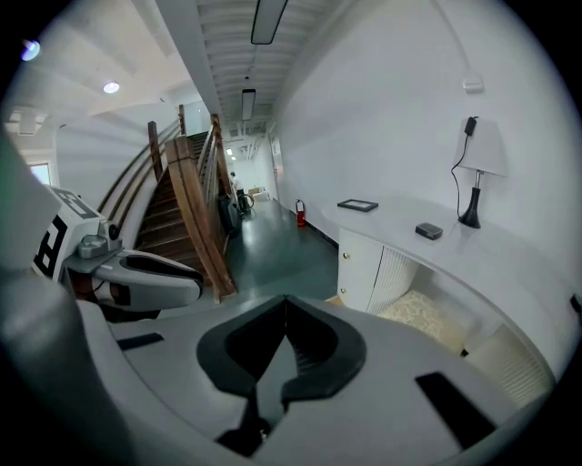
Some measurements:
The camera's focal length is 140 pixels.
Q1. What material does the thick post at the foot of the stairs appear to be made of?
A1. Brown wood

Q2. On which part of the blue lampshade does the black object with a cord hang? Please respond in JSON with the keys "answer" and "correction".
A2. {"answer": "It hangs at the upper left edge of the lampshade.", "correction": "The lampshade is white, not blue."}

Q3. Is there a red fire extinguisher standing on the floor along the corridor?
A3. Yes, there is.

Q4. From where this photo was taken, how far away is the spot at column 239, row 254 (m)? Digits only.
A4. 1.85

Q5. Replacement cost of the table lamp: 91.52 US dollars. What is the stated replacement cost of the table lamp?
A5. The stated replacement cost of the table lamp is 91.52 US dollars.

